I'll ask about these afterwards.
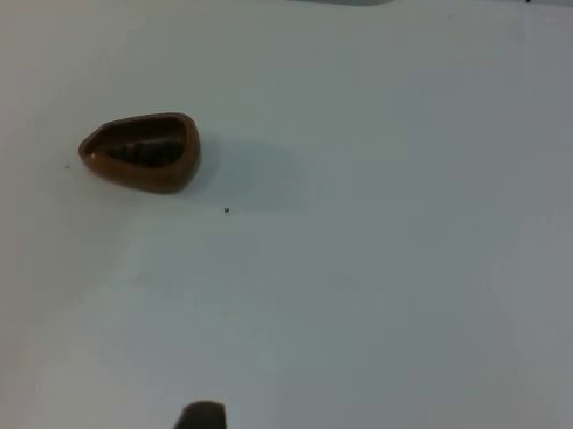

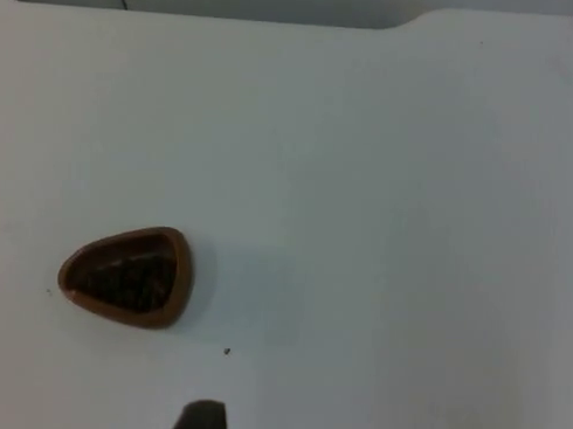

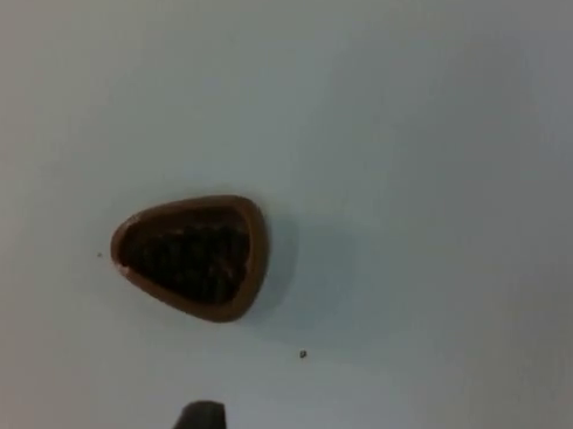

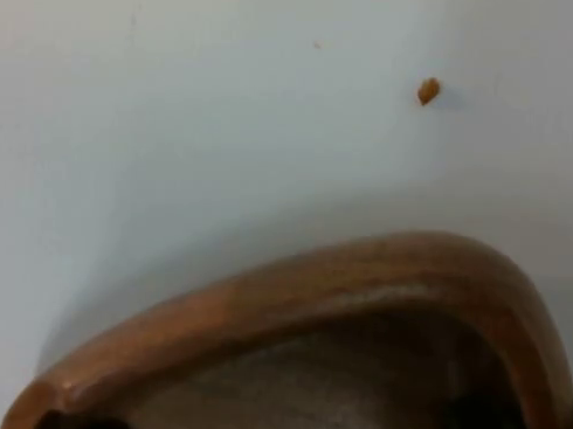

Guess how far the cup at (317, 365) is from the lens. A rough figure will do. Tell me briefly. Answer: I'd say 0.11 m.
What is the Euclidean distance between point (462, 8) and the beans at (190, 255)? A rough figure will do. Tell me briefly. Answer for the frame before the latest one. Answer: Looks like 0.23 m.
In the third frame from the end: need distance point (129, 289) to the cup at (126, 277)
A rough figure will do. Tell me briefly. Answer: They're about 0.01 m apart.
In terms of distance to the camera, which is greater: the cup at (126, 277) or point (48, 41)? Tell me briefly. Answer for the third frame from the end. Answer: Point (48, 41) is the more distant one.
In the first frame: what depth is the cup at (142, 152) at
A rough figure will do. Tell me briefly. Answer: Estimated at 0.57 m.
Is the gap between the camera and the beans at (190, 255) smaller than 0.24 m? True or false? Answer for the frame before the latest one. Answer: false
